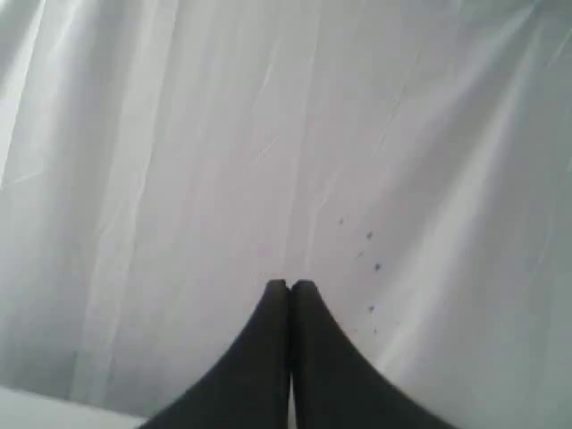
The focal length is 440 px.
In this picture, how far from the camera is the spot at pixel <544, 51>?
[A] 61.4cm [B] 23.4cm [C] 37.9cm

A

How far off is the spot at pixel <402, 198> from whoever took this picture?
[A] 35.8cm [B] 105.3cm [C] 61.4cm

C

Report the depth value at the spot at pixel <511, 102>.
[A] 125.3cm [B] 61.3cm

B

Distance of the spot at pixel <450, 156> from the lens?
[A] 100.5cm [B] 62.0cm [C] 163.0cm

B

